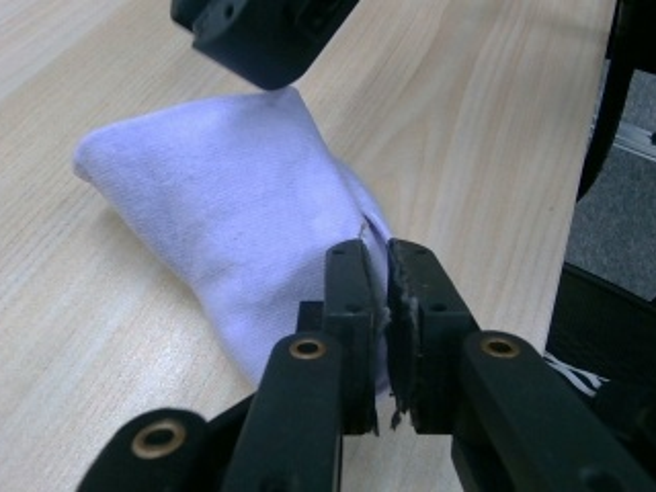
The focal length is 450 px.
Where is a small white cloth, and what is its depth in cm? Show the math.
Location: (218, 173)
Edge pixels: (167, 263), (322, 142)
Size in pixels = √((322 − 167)² + (263 − 142)²) = 197 px
Actual size ≈ 4.9 cm
Distance from the camera = focal length × actual size ÷ size in pixels = 450 × 4.9 ÷ 197 = 11.2 cm
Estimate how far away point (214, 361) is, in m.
0.118
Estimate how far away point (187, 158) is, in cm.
10.3
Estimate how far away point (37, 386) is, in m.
0.110
